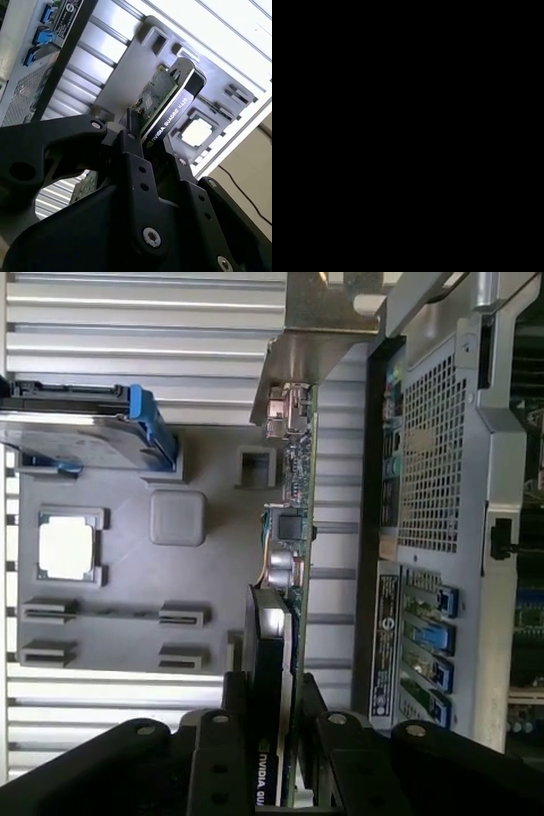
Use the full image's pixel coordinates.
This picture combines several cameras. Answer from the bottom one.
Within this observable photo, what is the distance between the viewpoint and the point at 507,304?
0.750 feet

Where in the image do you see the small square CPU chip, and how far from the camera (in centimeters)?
(68,547), 34.3 centimeters

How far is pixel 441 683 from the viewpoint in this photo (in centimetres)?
24.7

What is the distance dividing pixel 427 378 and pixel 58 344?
0.943 feet

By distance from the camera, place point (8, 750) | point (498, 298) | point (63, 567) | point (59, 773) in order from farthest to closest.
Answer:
1. point (8, 750)
2. point (63, 567)
3. point (498, 298)
4. point (59, 773)

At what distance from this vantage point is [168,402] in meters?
0.37

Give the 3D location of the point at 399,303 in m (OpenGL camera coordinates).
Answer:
(0.084, 0.160, -0.305)

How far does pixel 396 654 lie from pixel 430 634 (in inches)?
4.92

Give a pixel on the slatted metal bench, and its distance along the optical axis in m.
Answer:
(136, 318), 0.360 m

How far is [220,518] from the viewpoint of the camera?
0.37 meters

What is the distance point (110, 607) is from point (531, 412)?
14.69 inches

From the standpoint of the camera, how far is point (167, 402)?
366mm

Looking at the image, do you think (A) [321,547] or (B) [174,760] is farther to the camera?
(A) [321,547]

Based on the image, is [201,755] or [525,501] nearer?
[201,755]

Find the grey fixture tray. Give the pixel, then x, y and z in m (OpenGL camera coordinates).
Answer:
[147, 613], at (-0.103, -0.058, -0.364)

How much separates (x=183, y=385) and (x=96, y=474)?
102 millimetres

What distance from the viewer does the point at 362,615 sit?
0.37m

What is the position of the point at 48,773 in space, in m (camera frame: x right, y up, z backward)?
(-0.045, -0.047, -0.086)

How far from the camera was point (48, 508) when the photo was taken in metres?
0.35

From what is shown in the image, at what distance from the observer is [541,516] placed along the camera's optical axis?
1.226 ft
